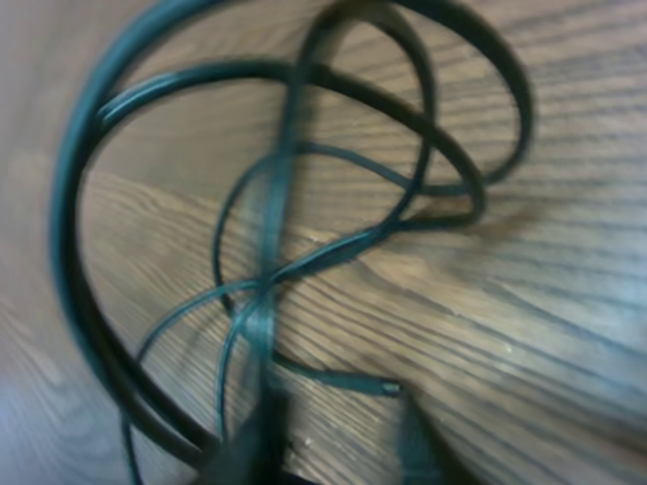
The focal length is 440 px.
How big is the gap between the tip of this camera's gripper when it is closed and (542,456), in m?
0.070

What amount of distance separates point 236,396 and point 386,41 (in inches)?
7.36

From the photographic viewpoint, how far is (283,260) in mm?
216

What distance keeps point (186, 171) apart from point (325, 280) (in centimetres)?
15.9

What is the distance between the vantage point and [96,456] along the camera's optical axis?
0.941 ft

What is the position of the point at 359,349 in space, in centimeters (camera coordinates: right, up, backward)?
(1.4, -4.3, -17.4)

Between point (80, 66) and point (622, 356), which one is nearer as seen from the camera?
point (622, 356)

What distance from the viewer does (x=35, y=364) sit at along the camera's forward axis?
1.298 feet

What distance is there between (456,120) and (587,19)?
0.055 meters

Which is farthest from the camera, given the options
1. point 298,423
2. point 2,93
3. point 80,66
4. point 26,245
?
point 2,93

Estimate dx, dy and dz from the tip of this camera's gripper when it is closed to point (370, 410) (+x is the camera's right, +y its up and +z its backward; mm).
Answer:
(12, -29, -69)

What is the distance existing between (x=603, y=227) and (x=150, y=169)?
31.2 cm

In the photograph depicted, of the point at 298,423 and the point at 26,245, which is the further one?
the point at 26,245

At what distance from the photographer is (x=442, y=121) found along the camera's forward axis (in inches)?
6.89

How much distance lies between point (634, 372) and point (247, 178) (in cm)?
20.5

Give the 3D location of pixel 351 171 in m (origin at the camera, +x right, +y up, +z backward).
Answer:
(0.013, 0.033, -0.202)

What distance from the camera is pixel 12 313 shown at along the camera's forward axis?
47.6 cm

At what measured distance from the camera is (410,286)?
6.53 inches

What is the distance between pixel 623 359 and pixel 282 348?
0.134m

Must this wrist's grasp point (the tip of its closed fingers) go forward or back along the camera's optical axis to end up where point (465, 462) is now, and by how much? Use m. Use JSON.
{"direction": "back", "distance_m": 0.035}

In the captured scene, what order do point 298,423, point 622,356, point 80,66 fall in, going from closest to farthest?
1. point 622,356
2. point 298,423
3. point 80,66

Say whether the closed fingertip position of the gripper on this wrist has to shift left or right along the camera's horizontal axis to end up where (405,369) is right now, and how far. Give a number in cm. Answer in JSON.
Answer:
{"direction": "right", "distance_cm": 2.4}

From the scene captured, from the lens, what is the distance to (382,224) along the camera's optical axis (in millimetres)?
182

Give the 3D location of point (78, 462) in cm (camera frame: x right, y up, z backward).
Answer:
(-16.2, -14.7, -29.9)

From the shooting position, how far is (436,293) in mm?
158

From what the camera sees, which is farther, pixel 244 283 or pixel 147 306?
pixel 147 306

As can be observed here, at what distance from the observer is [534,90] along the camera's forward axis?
15.2 centimetres
